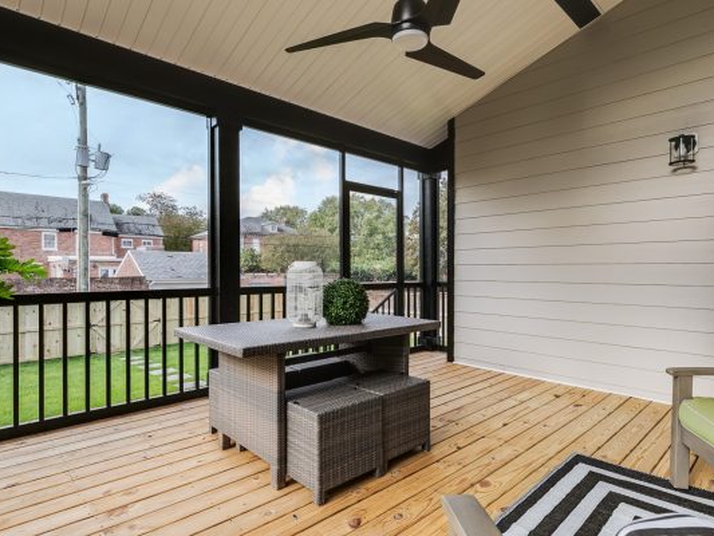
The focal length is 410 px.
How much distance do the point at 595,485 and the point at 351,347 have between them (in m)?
1.71

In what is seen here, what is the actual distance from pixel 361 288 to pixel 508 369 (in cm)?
269

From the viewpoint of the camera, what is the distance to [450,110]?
4.80 meters

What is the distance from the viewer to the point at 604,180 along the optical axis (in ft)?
12.4

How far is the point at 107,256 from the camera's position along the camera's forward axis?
10.5 ft

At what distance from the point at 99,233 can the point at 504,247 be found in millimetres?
3809

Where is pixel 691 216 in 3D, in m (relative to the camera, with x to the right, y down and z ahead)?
(2.75, -0.42, 3.28)

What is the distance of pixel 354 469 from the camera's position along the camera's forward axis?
2.16 m

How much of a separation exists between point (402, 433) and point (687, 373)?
1569 millimetres

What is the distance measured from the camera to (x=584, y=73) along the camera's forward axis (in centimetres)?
389

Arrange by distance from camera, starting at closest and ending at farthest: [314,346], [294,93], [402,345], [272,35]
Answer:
[314,346] < [402,345] < [272,35] < [294,93]

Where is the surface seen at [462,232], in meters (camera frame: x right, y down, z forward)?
(1.28, -0.43, 4.92)

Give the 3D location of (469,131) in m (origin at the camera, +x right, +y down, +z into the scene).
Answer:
(1.34, -1.61, 4.83)

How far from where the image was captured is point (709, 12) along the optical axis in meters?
3.19

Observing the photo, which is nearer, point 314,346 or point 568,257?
point 314,346

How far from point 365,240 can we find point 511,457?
9.79ft

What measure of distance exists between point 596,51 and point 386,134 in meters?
2.26

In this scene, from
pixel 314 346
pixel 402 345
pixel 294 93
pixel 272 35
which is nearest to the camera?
pixel 314 346

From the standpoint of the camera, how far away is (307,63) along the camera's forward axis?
3597 millimetres

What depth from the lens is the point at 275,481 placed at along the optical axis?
2.19 meters

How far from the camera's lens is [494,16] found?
3.49m

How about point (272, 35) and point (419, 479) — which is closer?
point (419, 479)

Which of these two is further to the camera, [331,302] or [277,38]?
[277,38]
